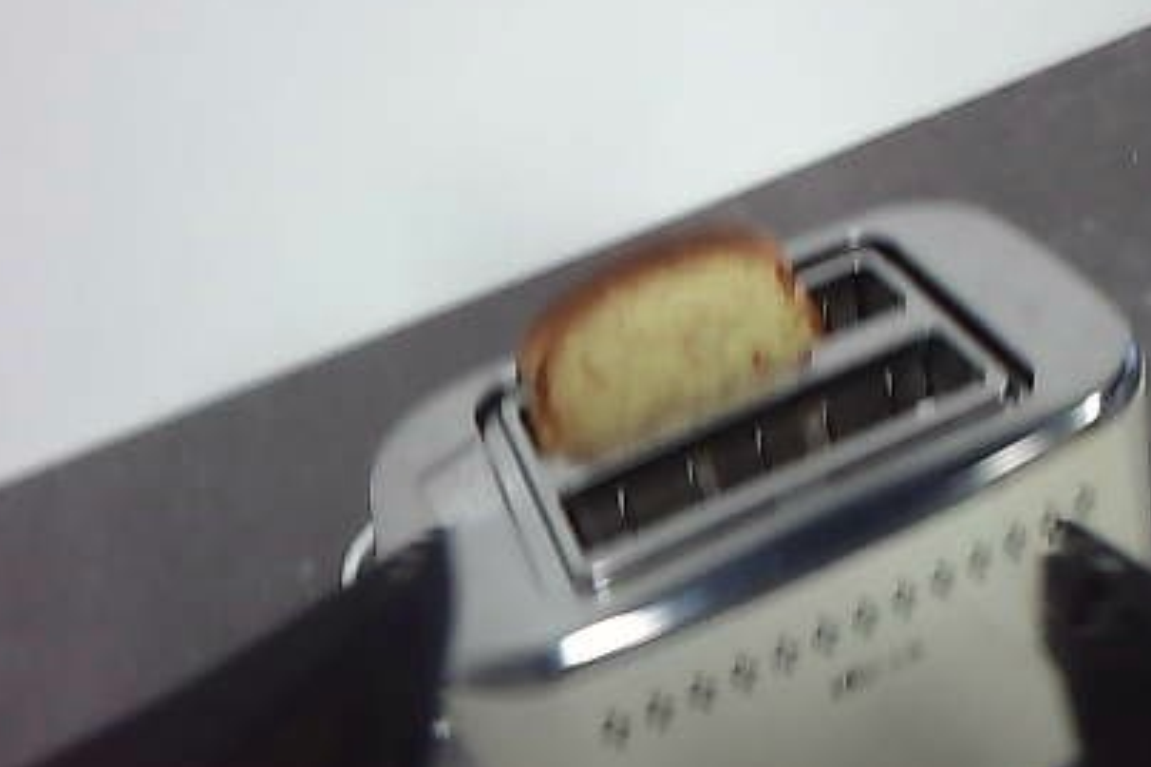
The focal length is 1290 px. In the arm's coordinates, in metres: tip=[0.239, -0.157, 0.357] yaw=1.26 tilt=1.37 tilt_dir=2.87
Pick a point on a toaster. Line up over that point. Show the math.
Toaster: at (816, 765)
Where the gripper would land: below the image
Gap right in the image ~ -0.024 m
Gap up in the image ~ 0.176 m
Image right, in the arm's axes = (cos(yaw), sin(yaw)) = (cos(1.26), sin(1.26)) = (0.306, 0.952)
Image up, in the arm's axes = (-sin(yaw), cos(yaw)) = (-0.952, 0.306)
Move = gap right * image right + gap up * image up = -0.024 * (0.306, 0.952) + 0.176 * (-0.952, 0.306) = (-0.175, 0.031) m
Goal = tip + move = (0.239, -0.157) + (-0.175, 0.031) = (0.064, -0.126) m
Distance to move = sqrt((-0.175)**2 + 0.031**2) = 0.178 m
Already lined up (within 0.02 m)? 0.178 >= 0.02, so no
